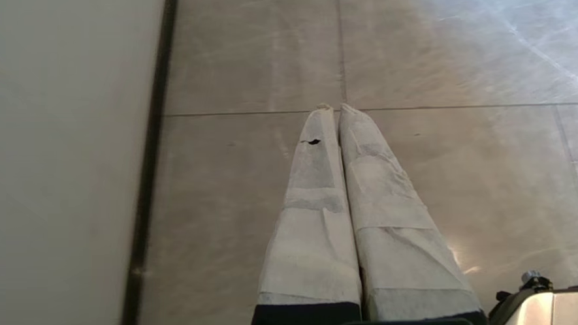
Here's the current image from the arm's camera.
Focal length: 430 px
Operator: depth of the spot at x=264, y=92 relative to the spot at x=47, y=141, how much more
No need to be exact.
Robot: Approx. 354 millimetres
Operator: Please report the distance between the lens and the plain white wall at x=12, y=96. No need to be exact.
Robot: Approx. 438 millimetres
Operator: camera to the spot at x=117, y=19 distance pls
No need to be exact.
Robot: Approx. 678 millimetres
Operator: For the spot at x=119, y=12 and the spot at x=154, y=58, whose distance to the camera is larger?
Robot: The spot at x=154, y=58
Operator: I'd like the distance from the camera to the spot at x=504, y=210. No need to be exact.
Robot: Approx. 737 millimetres
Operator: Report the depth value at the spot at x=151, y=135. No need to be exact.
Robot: Approx. 798 millimetres
